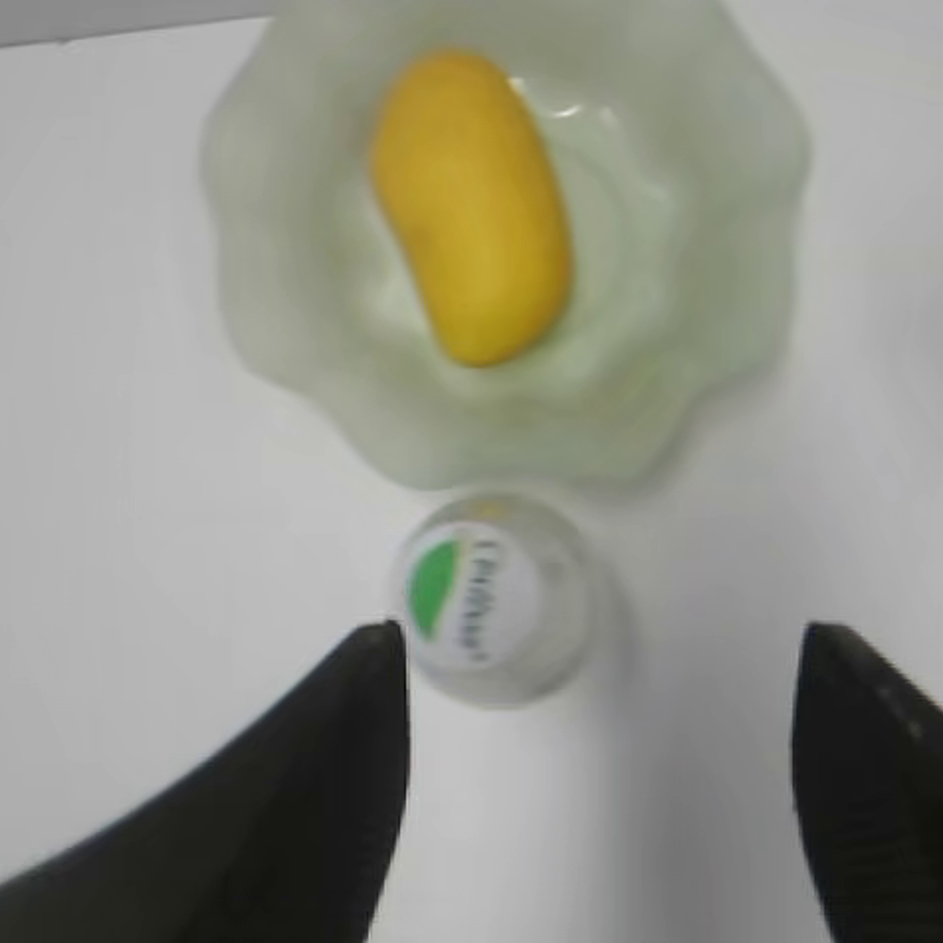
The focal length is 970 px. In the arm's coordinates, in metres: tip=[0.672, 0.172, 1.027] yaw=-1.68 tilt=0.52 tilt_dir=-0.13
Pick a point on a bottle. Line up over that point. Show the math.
Bottle: at (496, 585)
Where the gripper would land: (576, 616)
Error right in the picture: about -0.018 m
Error up in the picture: about 0.012 m
Picture right, in the arm's axes = (cos(yaw), sin(yaw)) = (cos(-1.68), sin(-1.68)) = (-0.109, -0.994)
Picture up, in the arm's axes = (-sin(yaw), cos(yaw)) = (0.994, -0.109)
Move = error right * picture right + error up * picture up = -0.018 * (-0.109, -0.994) + 0.012 * (0.994, -0.109) = (0.014, 0.017) m
New position = tip + move = (0.672, 0.172) + (0.014, 0.017) = (0.686, 0.189) m
Length of the move = sqrt(0.014^2 + 0.017^2) = 0.022 m
Lined up before moving (within 0.02 m)? 0.022 >= 0.02, so no
